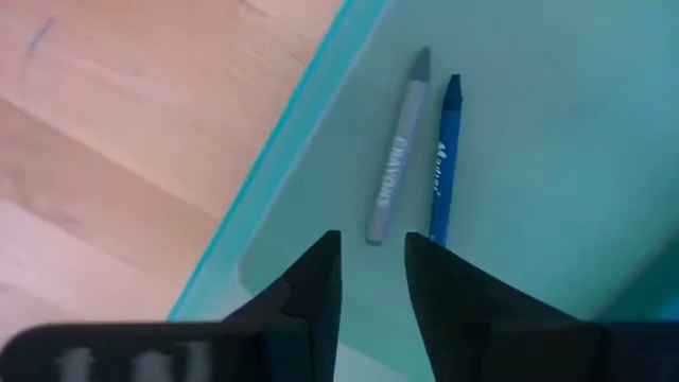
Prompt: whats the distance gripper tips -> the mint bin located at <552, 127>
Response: roughly 0.107 m

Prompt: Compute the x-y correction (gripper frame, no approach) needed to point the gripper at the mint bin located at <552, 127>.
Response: right 0.085 m / up 0.027 m

